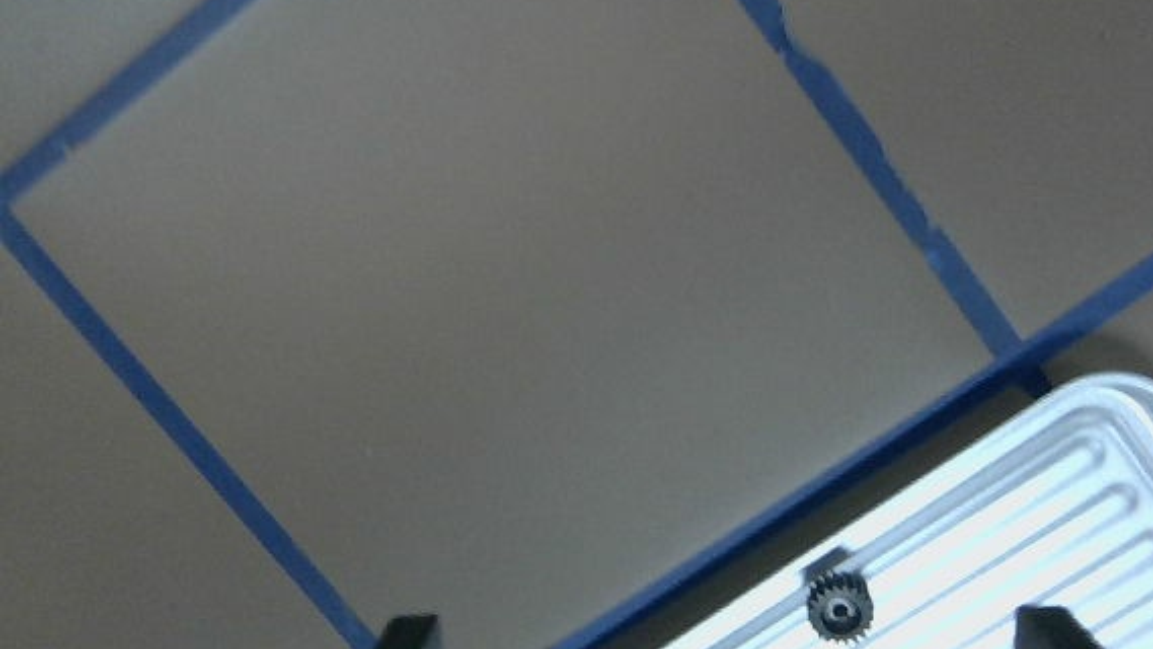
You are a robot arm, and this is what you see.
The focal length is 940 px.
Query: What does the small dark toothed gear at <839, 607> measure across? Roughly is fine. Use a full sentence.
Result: A grasp on the small dark toothed gear at <839, 607> requires a jaw opening of about 2 cm.
